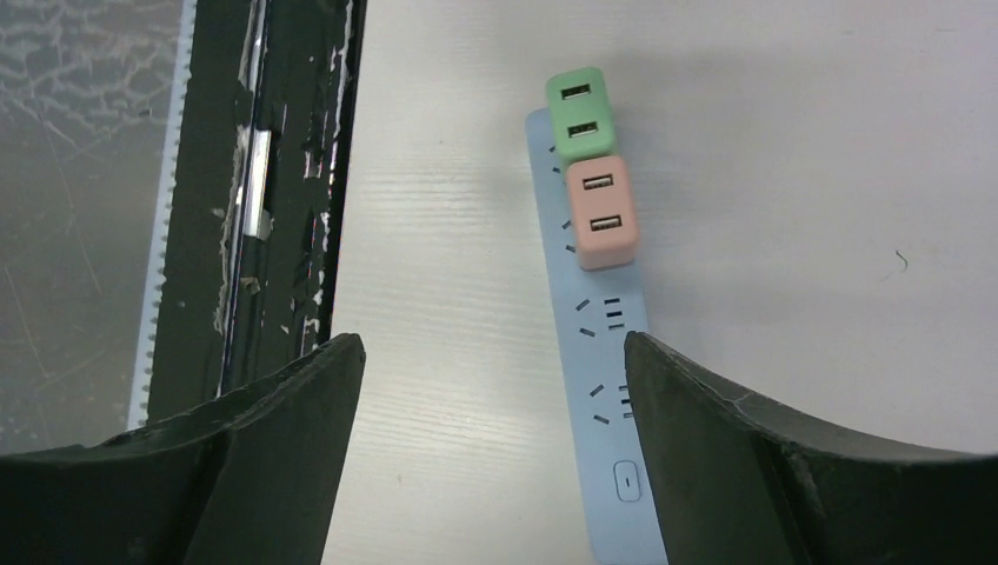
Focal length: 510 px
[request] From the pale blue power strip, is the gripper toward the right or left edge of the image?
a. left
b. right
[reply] a. left
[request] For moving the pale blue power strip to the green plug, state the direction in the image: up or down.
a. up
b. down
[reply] a. up
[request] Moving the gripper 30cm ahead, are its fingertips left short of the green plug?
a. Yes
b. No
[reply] b. No
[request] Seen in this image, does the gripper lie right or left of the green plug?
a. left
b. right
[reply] a. left
